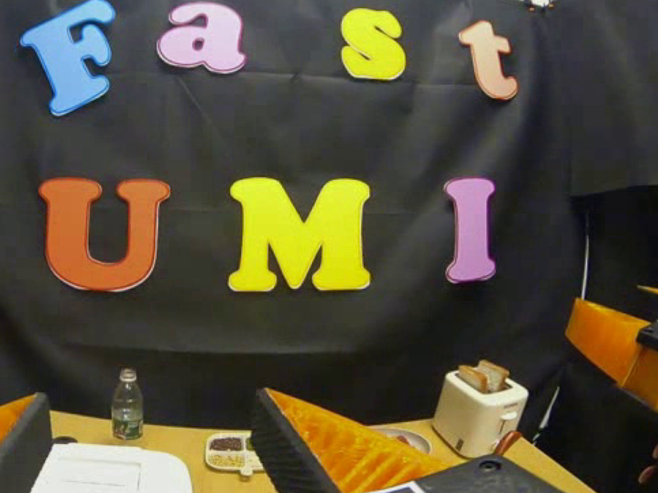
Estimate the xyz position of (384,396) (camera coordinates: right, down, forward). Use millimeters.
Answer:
(173, 437, 1081)

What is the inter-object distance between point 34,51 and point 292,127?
2.359 ft

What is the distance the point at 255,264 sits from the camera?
1.015 meters

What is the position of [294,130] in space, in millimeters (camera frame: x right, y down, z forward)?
(-73, -319, 1030)

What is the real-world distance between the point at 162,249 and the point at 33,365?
0.478m

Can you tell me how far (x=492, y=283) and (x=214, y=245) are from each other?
0.730 meters

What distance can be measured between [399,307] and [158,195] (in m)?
0.656

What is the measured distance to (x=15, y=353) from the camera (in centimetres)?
84.8

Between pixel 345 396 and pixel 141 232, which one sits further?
pixel 345 396

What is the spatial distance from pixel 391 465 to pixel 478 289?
1073 millimetres

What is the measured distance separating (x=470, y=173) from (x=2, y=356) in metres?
1.307

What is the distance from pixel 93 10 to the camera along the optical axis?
86.0 cm

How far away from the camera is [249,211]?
1012 millimetres

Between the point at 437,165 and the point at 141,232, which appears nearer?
the point at 141,232

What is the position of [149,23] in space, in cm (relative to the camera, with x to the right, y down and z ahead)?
(-41.9, -65.6, 91.3)

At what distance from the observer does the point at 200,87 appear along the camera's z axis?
3.183 feet

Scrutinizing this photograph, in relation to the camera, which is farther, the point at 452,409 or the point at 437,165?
the point at 437,165

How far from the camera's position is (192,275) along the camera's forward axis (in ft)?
3.207

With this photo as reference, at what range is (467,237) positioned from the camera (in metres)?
1.079

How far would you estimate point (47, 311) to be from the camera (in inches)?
33.99

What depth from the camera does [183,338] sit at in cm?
95.9
